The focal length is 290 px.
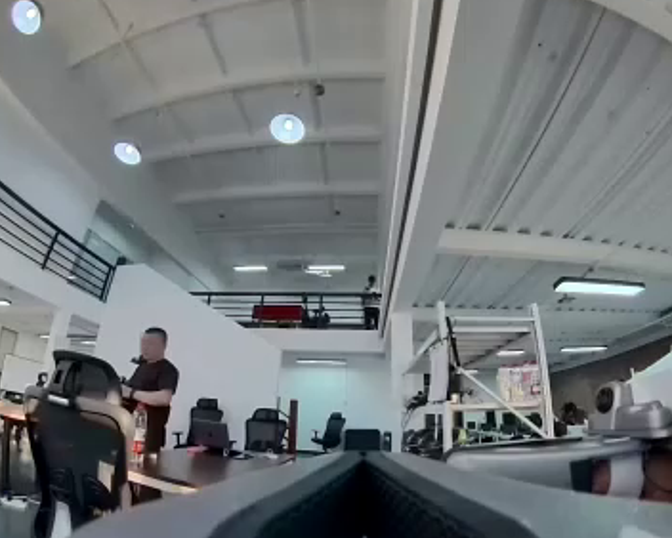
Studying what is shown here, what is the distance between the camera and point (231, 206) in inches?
296.72

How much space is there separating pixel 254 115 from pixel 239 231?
3736 millimetres

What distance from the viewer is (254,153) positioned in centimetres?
627.5

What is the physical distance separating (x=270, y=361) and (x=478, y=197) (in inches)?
146.18

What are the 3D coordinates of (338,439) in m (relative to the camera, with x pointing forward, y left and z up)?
(5.733, -0.018, -3.794)

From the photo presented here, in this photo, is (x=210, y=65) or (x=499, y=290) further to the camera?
(x=210, y=65)

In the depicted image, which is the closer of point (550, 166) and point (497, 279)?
point (550, 166)

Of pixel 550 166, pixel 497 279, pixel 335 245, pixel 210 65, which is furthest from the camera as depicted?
pixel 335 245

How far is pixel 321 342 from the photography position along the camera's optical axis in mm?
5972

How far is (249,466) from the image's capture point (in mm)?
1489

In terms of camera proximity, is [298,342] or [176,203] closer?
[298,342]

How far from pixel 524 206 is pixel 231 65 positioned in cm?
512.4

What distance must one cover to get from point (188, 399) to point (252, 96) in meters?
5.454

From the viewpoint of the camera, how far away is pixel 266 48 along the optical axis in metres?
4.248

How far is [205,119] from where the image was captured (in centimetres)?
548.5

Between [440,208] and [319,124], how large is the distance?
15.290ft

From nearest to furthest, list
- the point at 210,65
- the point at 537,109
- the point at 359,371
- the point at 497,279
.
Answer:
the point at 537,109 < the point at 497,279 < the point at 210,65 < the point at 359,371

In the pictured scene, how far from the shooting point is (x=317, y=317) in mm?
6588

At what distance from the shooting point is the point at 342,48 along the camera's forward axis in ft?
13.820

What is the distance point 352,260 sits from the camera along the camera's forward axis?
9460 mm

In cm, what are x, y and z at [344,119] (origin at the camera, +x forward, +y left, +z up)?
(541.9, -13.5, 293.4)

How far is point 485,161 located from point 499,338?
1.158 m

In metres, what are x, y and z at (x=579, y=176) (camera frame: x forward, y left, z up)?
(1.642, -1.700, 0.720)
